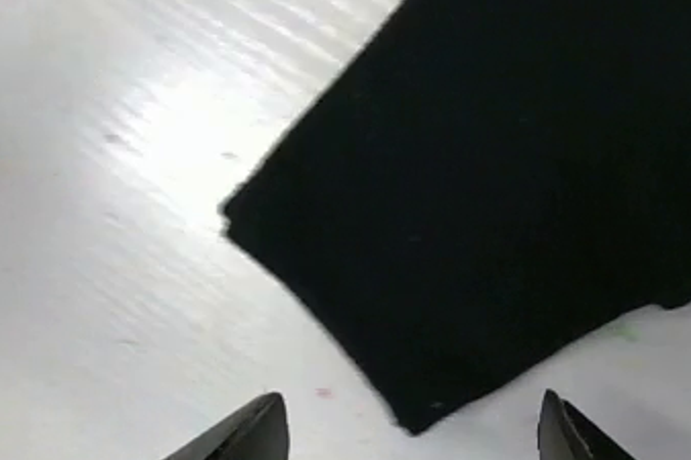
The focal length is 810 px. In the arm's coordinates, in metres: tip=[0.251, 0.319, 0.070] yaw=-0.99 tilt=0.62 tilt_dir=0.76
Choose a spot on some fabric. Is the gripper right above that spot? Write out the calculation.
Fabric: pixel (565, 140)
Spot straight below the gripper: (449, 331)
Offset right in the picture ≈ 0.028 m
Offset up in the picture ≈ 0.048 m
Picture right, in the arm's axes = (cos(yaw), sin(yaw)) = (cos(-0.99), sin(-0.99)) = (0.549, -0.836)
Picture up, in the arm's axes = (-sin(yaw), cos(yaw)) = (0.836, 0.549)
Move = offset right * picture right + offset up * picture up = 0.028 * (0.549, -0.836) + 0.048 * (0.836, 0.549) = (0.056, 0.003) m
Goal = tip + move = (0.251, 0.319) + (0.056, 0.003) = (0.307, 0.322) m
Distance to move = sqrt(0.056^2 + 0.003^2) = 0.056 m
Lined up (within 0.02 m)? 0.056 >= 0.02, so no
